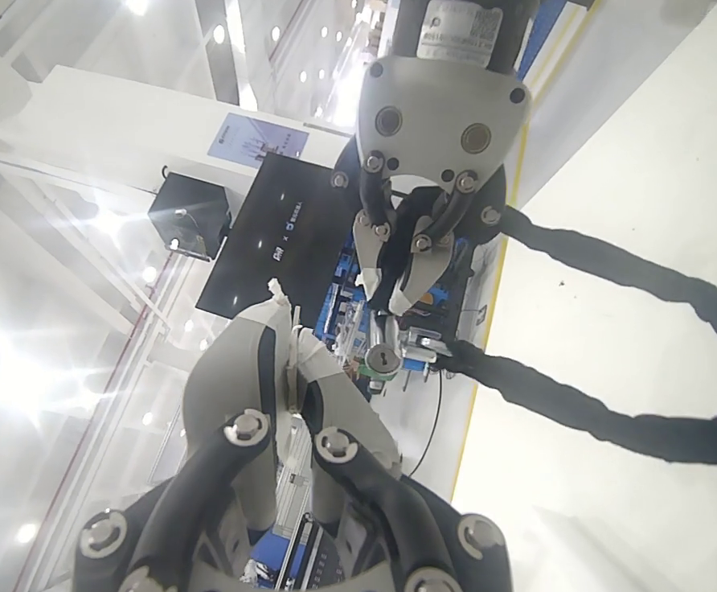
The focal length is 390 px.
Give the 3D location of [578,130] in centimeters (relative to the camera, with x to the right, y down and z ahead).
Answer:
(117.8, -88.5, 233.9)

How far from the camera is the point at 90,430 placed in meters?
4.81

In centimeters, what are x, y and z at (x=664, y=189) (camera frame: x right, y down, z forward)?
(33.8, -11.7, 47.8)

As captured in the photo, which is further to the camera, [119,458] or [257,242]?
[119,458]

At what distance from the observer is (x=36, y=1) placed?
3.99m

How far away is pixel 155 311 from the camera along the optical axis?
5.17 metres

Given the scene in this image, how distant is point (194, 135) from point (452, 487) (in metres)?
3.87

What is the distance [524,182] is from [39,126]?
4903 mm

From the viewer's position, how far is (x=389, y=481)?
0.08 m

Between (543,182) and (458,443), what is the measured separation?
1.65 m

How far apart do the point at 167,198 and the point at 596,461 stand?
13.983 feet

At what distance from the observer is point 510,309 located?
2.418 feet

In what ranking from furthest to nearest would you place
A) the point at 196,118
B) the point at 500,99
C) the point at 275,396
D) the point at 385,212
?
the point at 196,118 > the point at 385,212 > the point at 500,99 > the point at 275,396

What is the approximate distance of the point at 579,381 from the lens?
0.49 m

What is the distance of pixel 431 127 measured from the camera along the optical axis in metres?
0.18

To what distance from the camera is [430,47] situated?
0.17 meters

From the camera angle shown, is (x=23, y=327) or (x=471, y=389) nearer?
(x=471, y=389)

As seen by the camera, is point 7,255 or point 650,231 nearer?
point 650,231

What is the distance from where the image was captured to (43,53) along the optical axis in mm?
4107

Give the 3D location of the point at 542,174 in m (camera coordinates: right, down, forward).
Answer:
(1.108, -0.733, 2.613)

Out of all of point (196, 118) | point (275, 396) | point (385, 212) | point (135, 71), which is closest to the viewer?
point (275, 396)

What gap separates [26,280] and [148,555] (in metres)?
5.79
